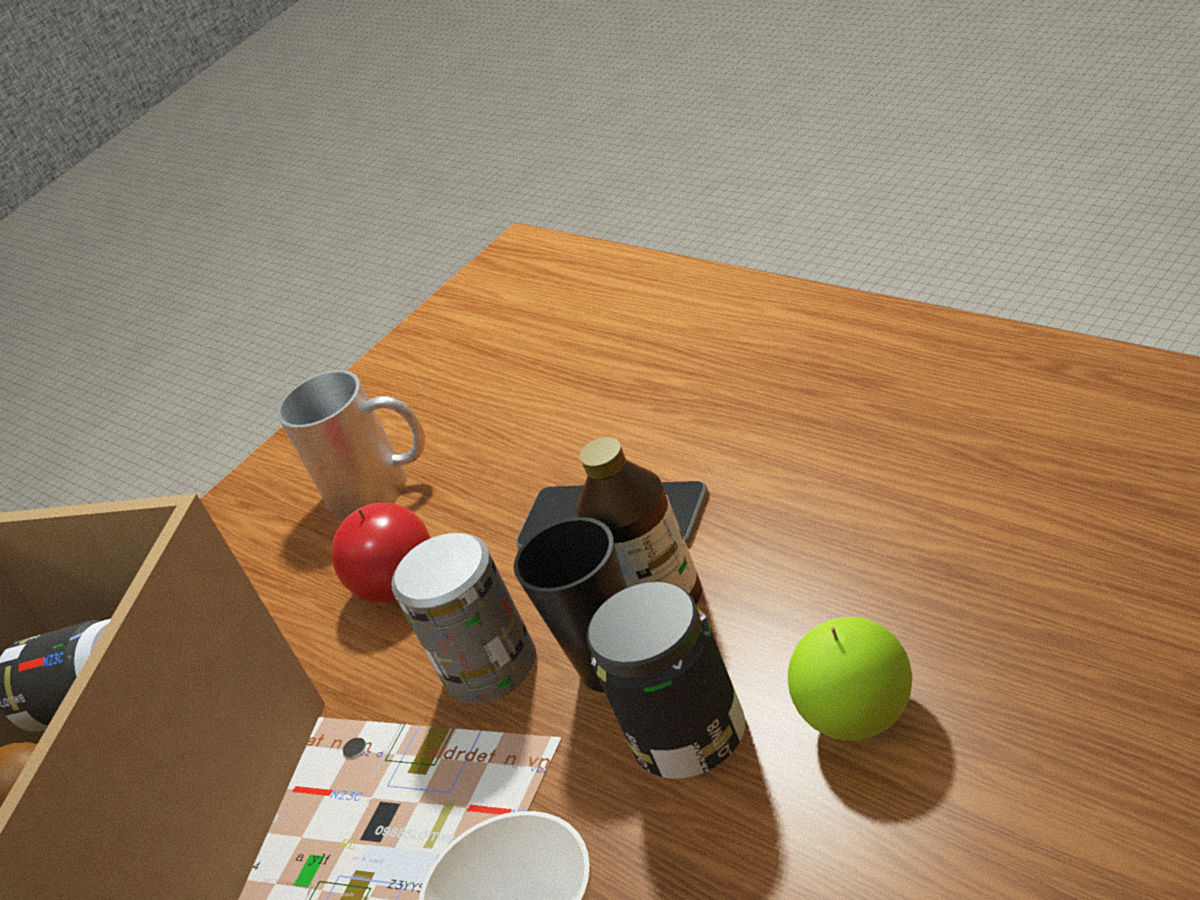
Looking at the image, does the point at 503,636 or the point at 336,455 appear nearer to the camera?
the point at 503,636

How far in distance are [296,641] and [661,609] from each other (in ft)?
1.322

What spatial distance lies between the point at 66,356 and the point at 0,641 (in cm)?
253.1

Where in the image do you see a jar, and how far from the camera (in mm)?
(665,680), 1096 mm

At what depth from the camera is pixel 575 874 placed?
3.619 feet

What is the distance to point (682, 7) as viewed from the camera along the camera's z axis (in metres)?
4.042

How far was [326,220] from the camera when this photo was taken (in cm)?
378.7

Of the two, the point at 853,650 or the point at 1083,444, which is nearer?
the point at 853,650

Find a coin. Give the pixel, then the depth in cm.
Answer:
[354, 747], 127.8 cm

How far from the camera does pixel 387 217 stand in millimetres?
3706

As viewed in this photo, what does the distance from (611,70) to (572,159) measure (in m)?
0.371

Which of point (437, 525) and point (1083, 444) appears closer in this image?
point (1083, 444)

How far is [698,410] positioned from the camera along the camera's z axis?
4.805 feet

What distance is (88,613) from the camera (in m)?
1.302

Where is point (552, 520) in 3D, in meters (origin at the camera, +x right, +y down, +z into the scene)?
(-0.038, 0.057, 1.400)

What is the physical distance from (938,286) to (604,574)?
1832 mm

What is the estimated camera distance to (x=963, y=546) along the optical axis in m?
1.241

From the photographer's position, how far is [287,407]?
1.485 m

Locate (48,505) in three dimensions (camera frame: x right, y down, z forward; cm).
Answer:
(-103.3, 10.4, 325.1)
